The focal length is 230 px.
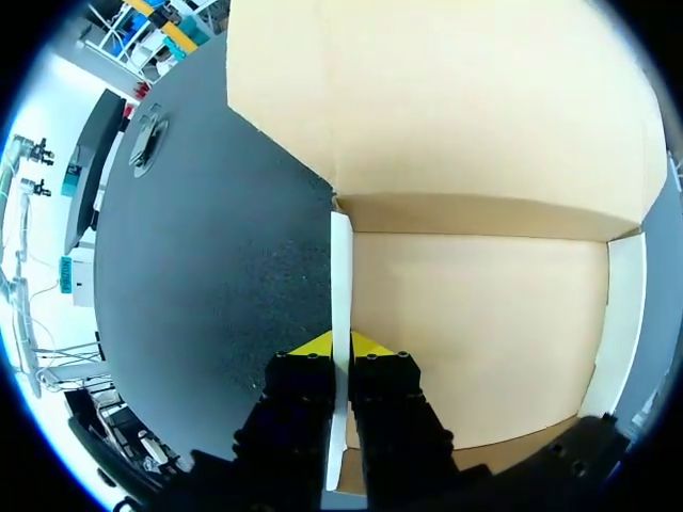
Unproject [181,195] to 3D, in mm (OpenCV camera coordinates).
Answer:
(-142, -48, 157)

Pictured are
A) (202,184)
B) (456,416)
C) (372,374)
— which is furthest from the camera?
(202,184)

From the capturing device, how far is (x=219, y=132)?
15.5 cm

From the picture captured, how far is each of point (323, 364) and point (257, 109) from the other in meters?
0.095

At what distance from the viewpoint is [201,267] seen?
0.461ft

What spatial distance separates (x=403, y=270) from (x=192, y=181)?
0.179 meters

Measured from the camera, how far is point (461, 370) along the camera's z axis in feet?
0.333

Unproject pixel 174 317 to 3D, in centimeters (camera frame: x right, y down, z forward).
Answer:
(-14.3, 5.7, 14.5)

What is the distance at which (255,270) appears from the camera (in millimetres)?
128

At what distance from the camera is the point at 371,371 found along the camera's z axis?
69 mm

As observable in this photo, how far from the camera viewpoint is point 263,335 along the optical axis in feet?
0.402

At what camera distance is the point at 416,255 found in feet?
0.359

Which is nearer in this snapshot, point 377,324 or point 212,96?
point 377,324

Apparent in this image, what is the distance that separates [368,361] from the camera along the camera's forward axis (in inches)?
2.96

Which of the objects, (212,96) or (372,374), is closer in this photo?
(372,374)

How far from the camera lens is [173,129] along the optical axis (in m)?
0.184

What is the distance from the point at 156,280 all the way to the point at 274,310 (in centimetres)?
14.1

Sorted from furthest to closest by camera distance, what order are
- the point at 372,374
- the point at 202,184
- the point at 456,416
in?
the point at 202,184, the point at 456,416, the point at 372,374

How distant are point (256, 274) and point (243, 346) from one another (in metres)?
0.048

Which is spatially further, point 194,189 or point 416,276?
point 194,189

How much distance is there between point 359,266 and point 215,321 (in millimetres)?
108

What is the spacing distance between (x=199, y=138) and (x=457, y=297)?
0.244m

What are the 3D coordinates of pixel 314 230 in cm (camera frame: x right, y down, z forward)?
(-1.6, -1.1, 12.2)
